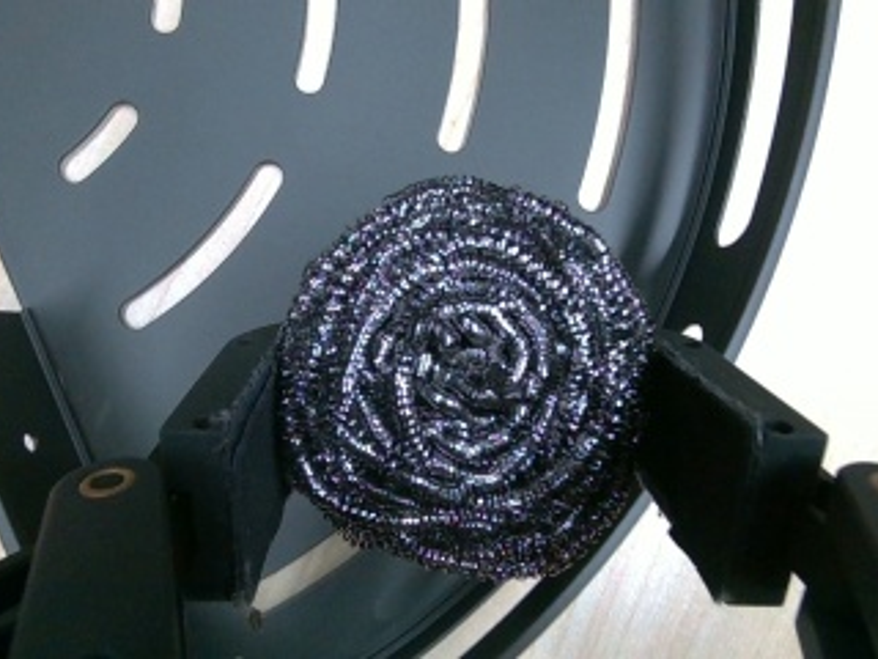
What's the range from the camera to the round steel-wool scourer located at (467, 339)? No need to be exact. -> 8 centimeters
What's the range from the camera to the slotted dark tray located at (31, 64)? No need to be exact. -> 15 centimeters
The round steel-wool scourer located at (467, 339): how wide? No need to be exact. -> 5 centimeters
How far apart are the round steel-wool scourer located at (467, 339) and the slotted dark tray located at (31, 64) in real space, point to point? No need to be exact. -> 15 centimeters
